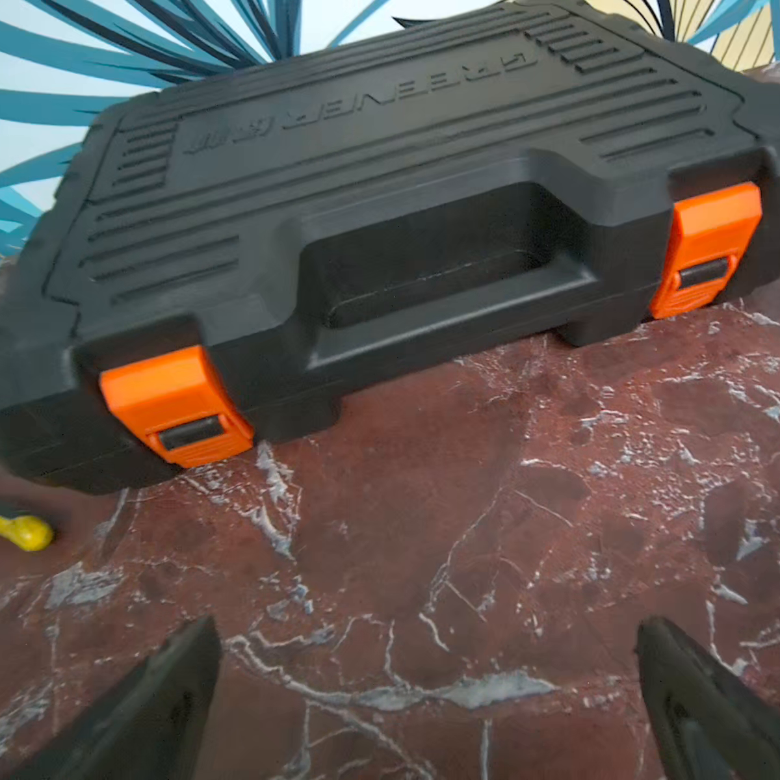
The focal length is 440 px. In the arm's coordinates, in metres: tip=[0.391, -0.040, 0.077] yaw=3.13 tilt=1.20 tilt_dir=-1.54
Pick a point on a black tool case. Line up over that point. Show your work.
Black tool case: pixel (345, 215)
Going straight down, the gripper lands at: (445, 692)
Error right in the image ≈ -0.031 m
Error up in the image ≈ 0.147 m
Image right, in the arm's axes = (cos(yaw), sin(yaw)) = (cos(3.13), sin(3.13)) = (-1.000, 0.012)
Image up, in the arm's axes = (-sin(yaw), cos(yaw)) = (-0.012, -1.000)
Move = error right × image right + error up × image up = -0.031 × (-1.000, 0.012) + 0.147 × (-0.012, -1.000) = (0.029, -0.147) m
Goal = tip + move = (0.391, -0.040) + (0.029, -0.147) = (0.420, -0.187) m
Distance to move = √(0.029² + (-0.147)²) = 0.150 m
Already lined up (within 0.02 m)? 0.150 ≥ 0.02, so no
